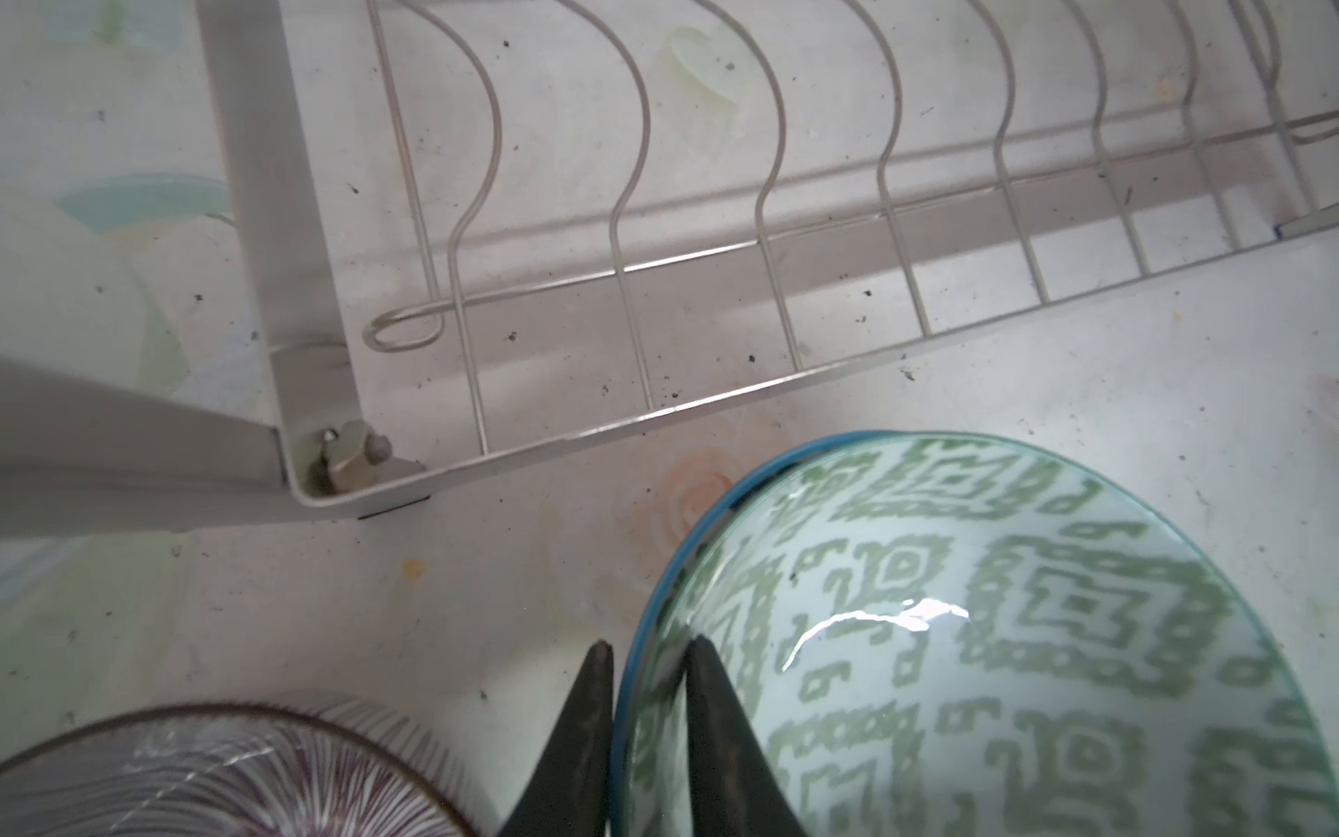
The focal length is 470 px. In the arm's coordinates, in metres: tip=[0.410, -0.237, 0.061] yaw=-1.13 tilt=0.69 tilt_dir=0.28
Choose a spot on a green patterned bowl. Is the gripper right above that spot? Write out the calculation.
Green patterned bowl: pixel (997, 660)
Where the gripper would land: (648, 675)
Gap right in the picture ~ 0.089 m
Gap up in the picture ~ -0.003 m
Picture right, in the arm's axes = (cos(yaw), sin(yaw)) = (cos(-1.13), sin(-1.13)) = (0.427, -0.904)
Picture up, in the arm's axes = (-sin(yaw), cos(yaw)) = (0.904, 0.427)
Move = gap right * picture right + gap up * picture up = 0.089 * (0.427, -0.904) + (-0.003) * (0.904, 0.427) = (0.035, -0.082) m
Target = tip + move = (0.410, -0.237) + (0.035, -0.082) = (0.445, -0.319) m
Distance to move = sqrt(0.035**2 + (-0.082)**2) = 0.089 m
Lined up (within 0.02 m)? 0.089 >= 0.02, so no
